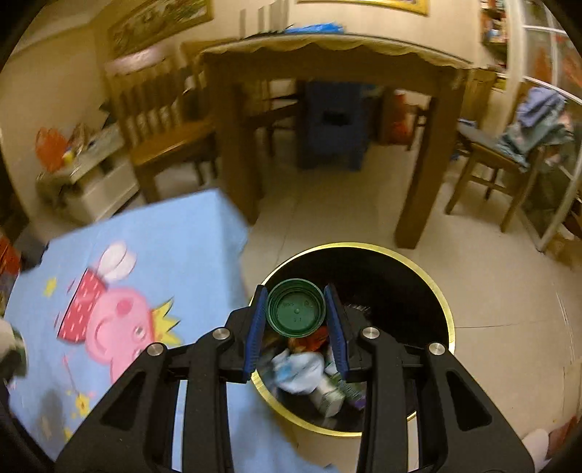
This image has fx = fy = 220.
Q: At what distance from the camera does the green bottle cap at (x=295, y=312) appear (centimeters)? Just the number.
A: 11.1
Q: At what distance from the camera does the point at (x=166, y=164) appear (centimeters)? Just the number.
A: 68.5
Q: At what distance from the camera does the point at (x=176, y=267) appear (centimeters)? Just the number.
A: 24.4
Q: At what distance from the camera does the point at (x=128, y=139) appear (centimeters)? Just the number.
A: 78.1
